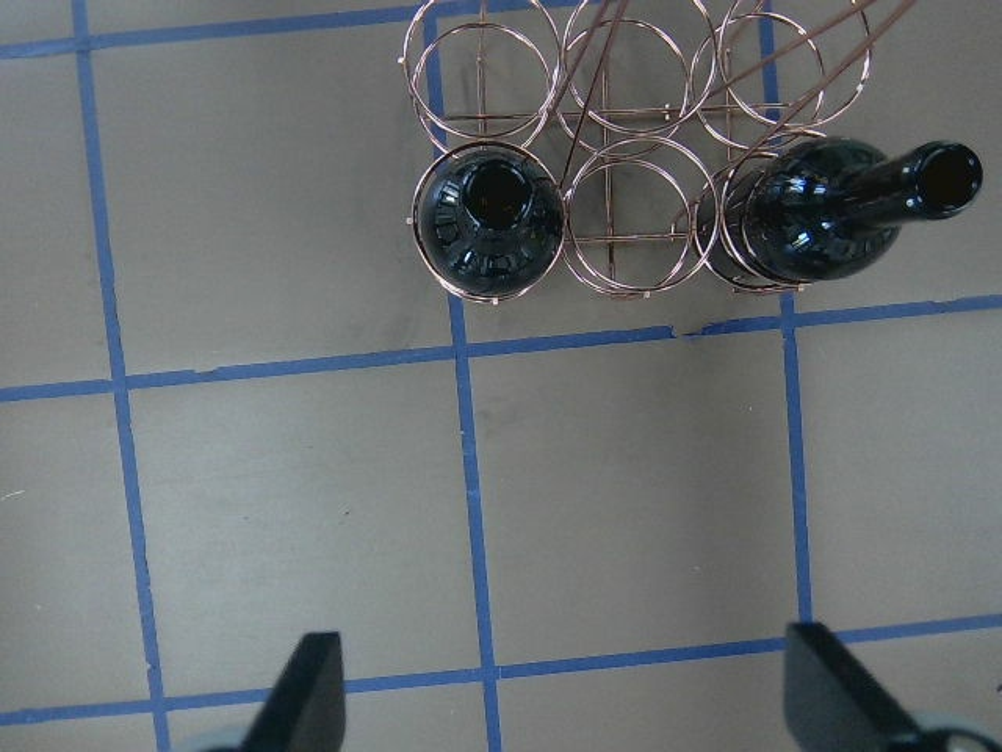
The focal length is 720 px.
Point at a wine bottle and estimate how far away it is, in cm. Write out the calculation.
Position in the image: (816, 215)
Edges: (819, 138), (883, 251)
Apparent span = sqrt((883 - 819)^2 + (251 - 138)^2) = 130 px
True span ≈ 6.4 cm
Depth = focal length * true span / apparent span = 720 * 6.4 / 130 = 35.4 cm
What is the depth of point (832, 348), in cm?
52.7
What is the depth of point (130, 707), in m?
0.532
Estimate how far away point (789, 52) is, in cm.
51.5
